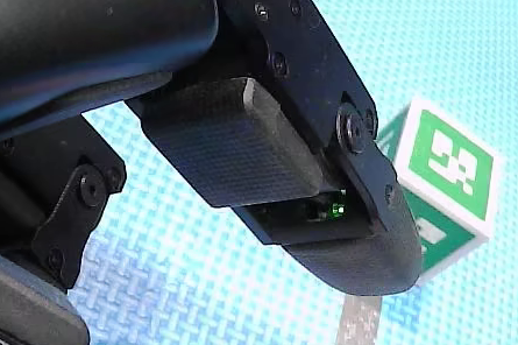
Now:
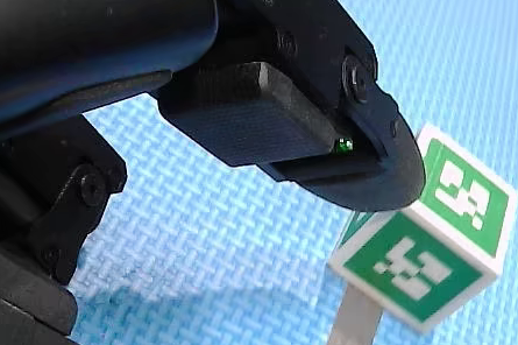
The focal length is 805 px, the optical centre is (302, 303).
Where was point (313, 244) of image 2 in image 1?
hidden
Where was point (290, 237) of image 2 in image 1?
hidden
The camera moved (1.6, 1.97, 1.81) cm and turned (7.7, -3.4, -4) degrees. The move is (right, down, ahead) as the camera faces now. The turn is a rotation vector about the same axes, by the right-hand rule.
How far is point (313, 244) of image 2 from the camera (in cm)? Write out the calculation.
Match in image 1: hidden, so can't triangulate
Depth ≈ 19.9 cm
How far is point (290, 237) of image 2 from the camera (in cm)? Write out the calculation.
Match in image 1: hidden, so can't triangulate
Depth ≈ 19.7 cm
